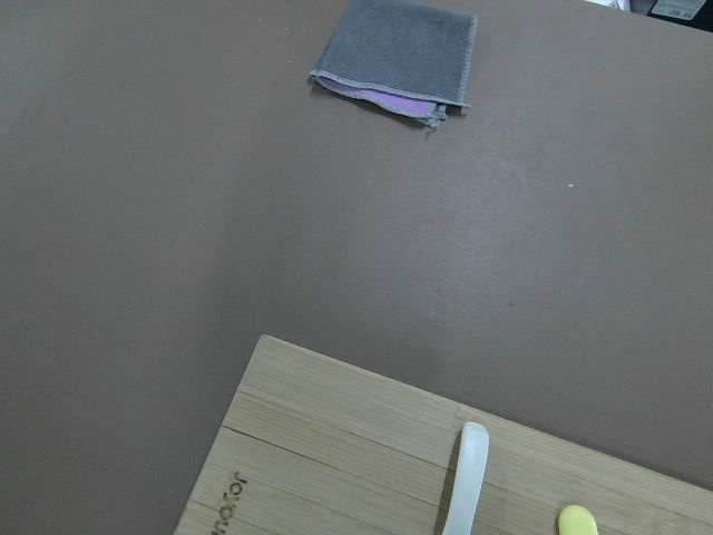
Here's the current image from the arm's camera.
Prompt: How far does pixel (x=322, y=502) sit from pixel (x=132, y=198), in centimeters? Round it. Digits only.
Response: 26

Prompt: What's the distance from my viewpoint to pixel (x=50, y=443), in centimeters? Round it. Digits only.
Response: 33

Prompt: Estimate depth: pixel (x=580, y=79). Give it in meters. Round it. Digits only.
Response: 0.47

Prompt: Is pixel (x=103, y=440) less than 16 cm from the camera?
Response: no

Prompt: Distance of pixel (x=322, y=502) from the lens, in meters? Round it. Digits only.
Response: 0.30

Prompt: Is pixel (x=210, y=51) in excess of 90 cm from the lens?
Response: no

